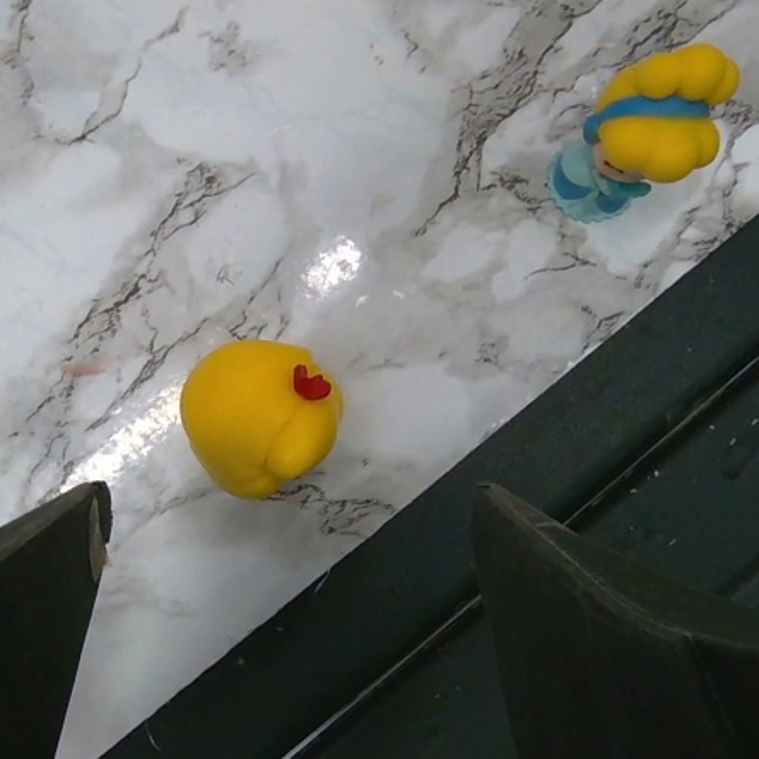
Exercise: find the lateral displacement from the fingertips to the yellow-haired toy seen at (650, 132). I need it in inches. Format: JSON Use signs: + is left.
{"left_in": -3.4}

Sideways move to line up with the small yellow duck toy seen at (264, 409), please. I need it in inches. Format: JSON Positive means left.
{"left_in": 0.2}

Along the approach axis only, how far from the fingertips to the yellow-haired toy seen at (650, 132)? I need it in inches. Format: JSON
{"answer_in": 2.8}

So how far away from us is the small yellow duck toy seen at (264, 409) in this picture? I need it in inches. Format: JSON
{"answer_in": 5.7}

